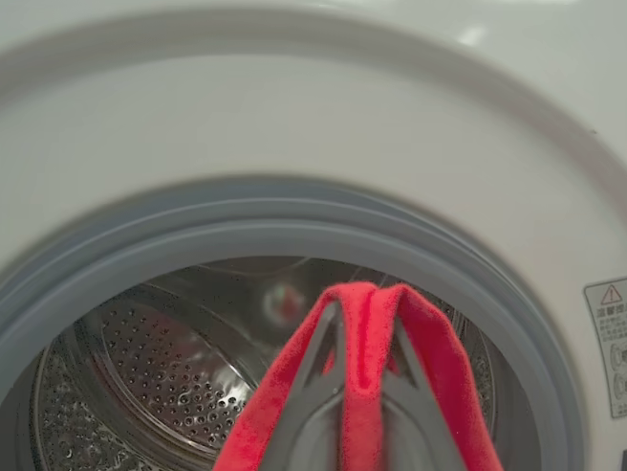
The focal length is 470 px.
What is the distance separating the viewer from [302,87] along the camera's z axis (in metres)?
0.187

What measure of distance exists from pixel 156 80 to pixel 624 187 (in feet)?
0.665

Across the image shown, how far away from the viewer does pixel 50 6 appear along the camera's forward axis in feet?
0.543

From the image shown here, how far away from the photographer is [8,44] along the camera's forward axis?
168 mm

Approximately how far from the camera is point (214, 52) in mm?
180

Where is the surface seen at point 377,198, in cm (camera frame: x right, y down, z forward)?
(2.8, -1.6, 20.0)

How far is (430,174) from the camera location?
0.199 meters

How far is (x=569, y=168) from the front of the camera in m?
0.204

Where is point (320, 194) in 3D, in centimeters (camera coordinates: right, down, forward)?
(0.4, -1.7, 19.7)

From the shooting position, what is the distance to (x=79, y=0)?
0.166m

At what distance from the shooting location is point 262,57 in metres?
0.183

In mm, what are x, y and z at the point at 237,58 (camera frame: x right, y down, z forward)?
(-28, -66, 182)

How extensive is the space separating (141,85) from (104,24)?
23 millimetres

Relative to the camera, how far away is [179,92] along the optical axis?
181 millimetres
